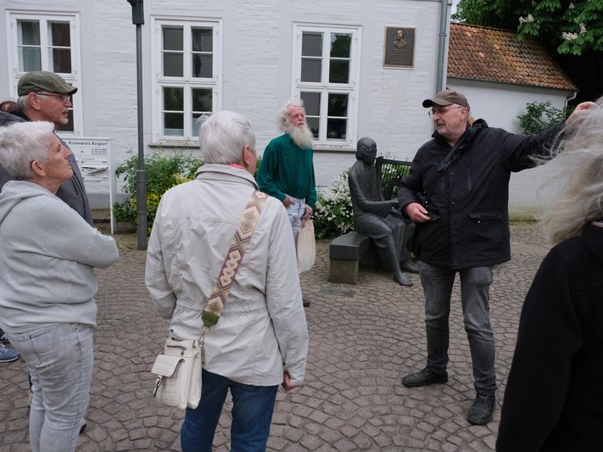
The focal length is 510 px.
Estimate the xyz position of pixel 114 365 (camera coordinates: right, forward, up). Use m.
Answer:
(-1.40, 3.90, -1.04)

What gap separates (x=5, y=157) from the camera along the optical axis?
2179mm

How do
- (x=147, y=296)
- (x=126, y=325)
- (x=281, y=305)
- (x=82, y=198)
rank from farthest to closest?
(x=147, y=296)
(x=126, y=325)
(x=82, y=198)
(x=281, y=305)

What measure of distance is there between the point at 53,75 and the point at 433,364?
307cm

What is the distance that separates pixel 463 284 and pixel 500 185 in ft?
2.12

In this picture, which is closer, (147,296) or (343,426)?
(343,426)

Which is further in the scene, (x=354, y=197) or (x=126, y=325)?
(x=354, y=197)

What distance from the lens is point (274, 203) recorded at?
6.57 ft

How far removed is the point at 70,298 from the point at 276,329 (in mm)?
897

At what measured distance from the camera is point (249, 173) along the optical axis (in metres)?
2.10

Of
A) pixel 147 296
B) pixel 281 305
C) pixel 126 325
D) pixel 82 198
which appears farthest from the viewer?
pixel 147 296

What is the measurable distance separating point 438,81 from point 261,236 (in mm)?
8588

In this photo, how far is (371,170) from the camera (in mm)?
6413

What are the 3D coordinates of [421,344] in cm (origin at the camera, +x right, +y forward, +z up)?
(103, 438, -102)

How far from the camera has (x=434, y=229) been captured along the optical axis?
10.4 ft

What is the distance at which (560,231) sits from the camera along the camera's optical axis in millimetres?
1319

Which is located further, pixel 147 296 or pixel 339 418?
pixel 147 296

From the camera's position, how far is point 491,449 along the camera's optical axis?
2887 mm

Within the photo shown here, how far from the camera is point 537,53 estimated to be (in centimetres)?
1255

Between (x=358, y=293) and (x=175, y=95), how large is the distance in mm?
5949

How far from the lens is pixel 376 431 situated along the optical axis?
3052 mm

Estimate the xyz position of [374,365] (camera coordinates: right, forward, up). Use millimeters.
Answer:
(560, 3930, -1074)

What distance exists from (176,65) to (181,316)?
8.56m
